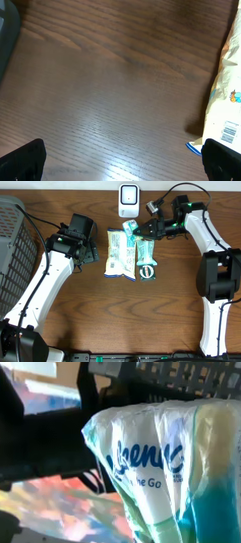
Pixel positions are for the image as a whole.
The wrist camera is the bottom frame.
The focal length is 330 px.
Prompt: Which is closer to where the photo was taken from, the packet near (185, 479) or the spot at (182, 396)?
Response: the packet near (185, 479)

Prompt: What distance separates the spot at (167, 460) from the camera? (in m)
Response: 0.074 m

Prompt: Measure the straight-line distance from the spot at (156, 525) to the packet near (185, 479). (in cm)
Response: 1.4 cm

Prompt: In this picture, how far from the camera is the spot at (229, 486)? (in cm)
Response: 6.6 cm

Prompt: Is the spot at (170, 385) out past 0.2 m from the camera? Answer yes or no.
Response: yes

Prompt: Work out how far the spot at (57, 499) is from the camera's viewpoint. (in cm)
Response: 133.7 cm

